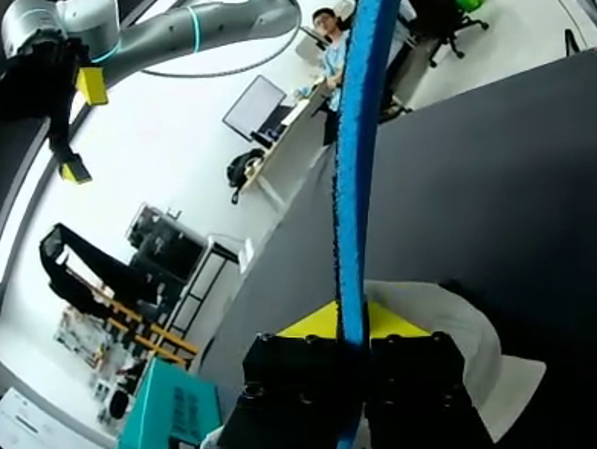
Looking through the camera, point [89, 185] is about 2678 mm away.
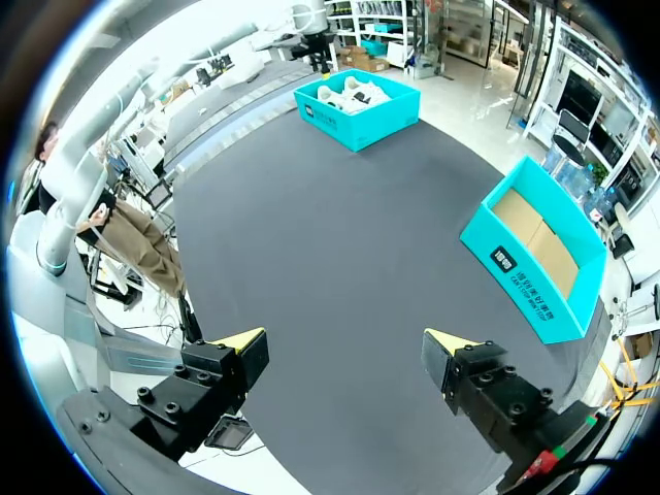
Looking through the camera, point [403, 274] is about 451 mm away.
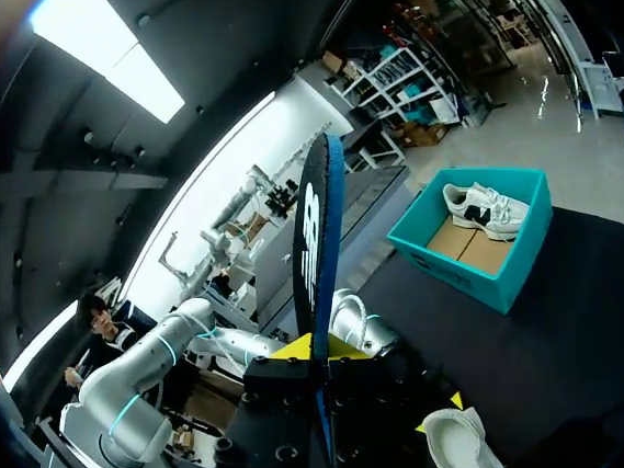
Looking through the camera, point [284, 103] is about 4196 mm away.
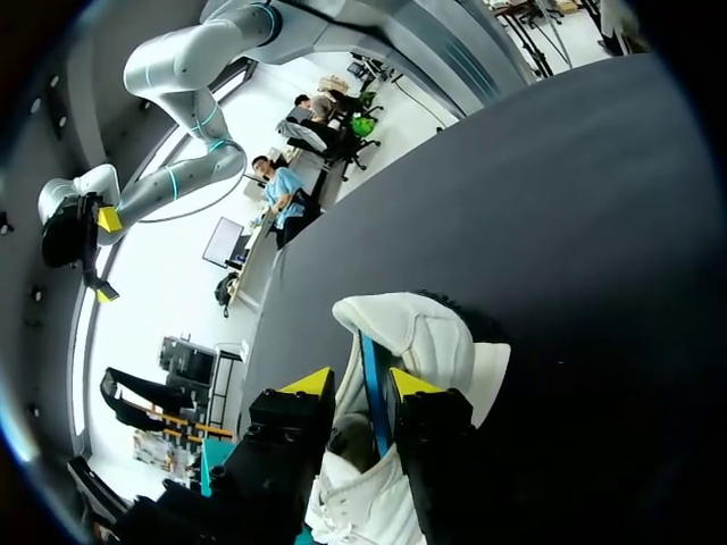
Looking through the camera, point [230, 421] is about 2311 mm away.
